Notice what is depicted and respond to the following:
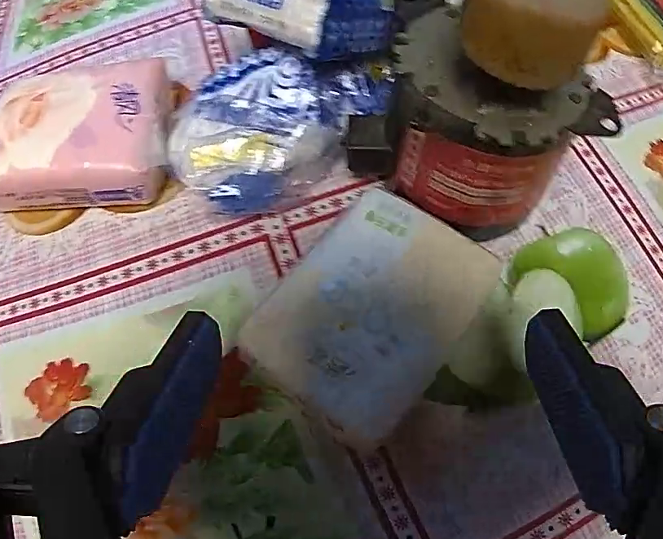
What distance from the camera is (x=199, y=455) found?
0.135m

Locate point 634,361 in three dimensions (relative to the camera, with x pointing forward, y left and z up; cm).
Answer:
(14.1, -9.7, -3.4)

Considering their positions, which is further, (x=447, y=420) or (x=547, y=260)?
(x=547, y=260)

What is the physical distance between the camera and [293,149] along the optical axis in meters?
0.155

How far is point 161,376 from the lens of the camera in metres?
0.094

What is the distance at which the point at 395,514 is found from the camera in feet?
0.417

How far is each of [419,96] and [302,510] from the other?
0.114 metres

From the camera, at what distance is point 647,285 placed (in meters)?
0.152

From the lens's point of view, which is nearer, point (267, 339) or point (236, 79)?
point (267, 339)

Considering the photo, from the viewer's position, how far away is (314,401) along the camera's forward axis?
125 mm

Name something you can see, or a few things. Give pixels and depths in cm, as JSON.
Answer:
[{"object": "blue-and-white bag", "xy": [251, 139], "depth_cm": 15.3}, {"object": "pink tissue pack", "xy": [72, 139], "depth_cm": 15.3}, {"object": "red can", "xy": [479, 156], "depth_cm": 12.1}, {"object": "blue tissue pack", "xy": [300, 9], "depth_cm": 13.4}, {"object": "white tissue pack", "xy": [373, 327], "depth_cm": 13.0}]

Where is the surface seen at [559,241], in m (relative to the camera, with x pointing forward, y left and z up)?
(0.161, -0.079, 0.008)

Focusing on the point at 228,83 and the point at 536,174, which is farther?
the point at 228,83

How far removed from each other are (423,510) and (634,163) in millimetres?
154

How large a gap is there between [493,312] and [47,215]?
163 mm

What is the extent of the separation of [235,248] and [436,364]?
0.245 ft

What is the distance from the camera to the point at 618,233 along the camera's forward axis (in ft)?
0.531

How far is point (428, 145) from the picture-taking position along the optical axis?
129mm
